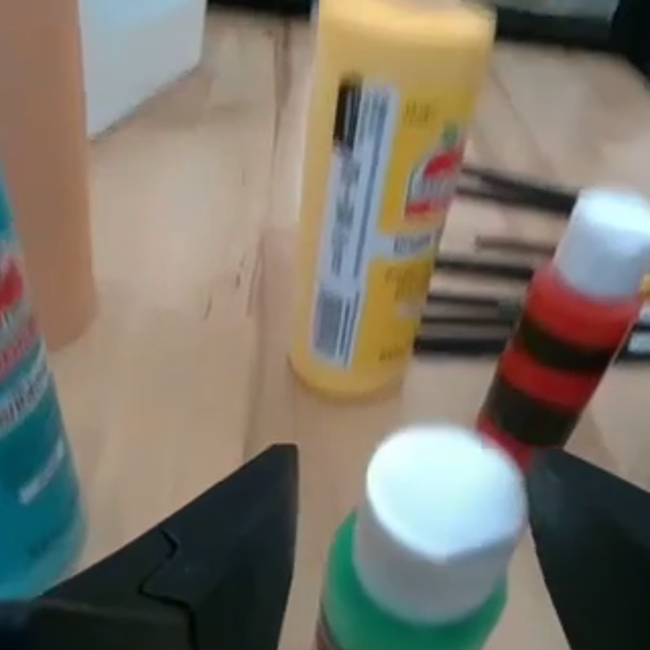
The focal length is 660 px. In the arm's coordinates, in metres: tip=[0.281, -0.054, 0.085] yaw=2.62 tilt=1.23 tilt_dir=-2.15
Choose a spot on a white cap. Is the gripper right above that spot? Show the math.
White cap: at (441, 527)
Going straight down, the gripper lands at: (417, 480)
Gap right in the picture ≈ 0.003 m
Gap up in the picture ≈ -0.010 m
Picture right, in the arm's axes = (cos(yaw), sin(yaw)) = (cos(2.62), sin(2.62)) = (-0.867, 0.498)
Picture up, in the arm's axes = (-sin(yaw), cos(yaw)) = (-0.498, -0.867)
Move = gap right · picture right + gap up · picture up = 0.003 · (-0.867, 0.498) + (-0.010) · (-0.498, -0.867) = (0.002, 0.010) m
Target = tip + move = (0.281, -0.054) + (0.002, 0.010) = (0.283, -0.044) m
Distance to move = √(0.002² + 0.010²) = 0.010 m
Lined up (within 0.02 m)? 0.010 < 0.02, so yes
